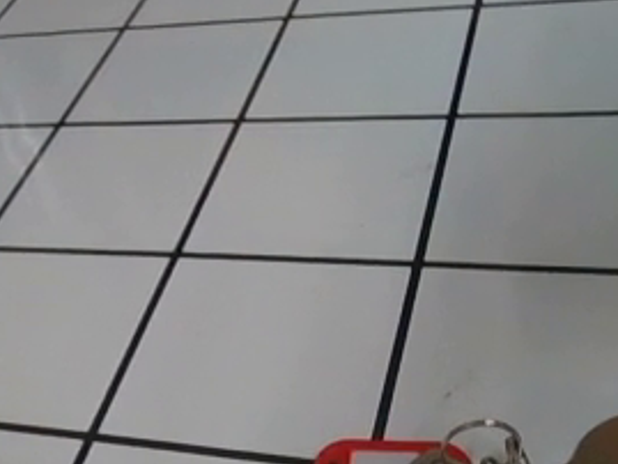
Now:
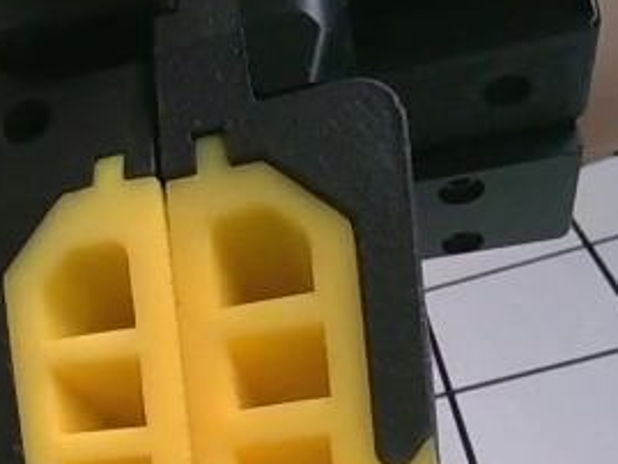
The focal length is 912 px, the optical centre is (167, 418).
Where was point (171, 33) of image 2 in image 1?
moved
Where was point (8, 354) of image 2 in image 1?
moved
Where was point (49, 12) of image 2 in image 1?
moved
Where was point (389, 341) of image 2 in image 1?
moved
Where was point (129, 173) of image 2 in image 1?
out of view
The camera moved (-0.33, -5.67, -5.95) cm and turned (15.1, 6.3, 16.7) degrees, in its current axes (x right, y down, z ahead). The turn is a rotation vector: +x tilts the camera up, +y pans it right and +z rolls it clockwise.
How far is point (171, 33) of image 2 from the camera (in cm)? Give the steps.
Same point in image 1: it moved, so can't triangulate
Depth ≈ 10.0 cm
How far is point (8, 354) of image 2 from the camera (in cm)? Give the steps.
Same point in image 1: it moved, so can't triangulate
Depth ≈ 10.4 cm
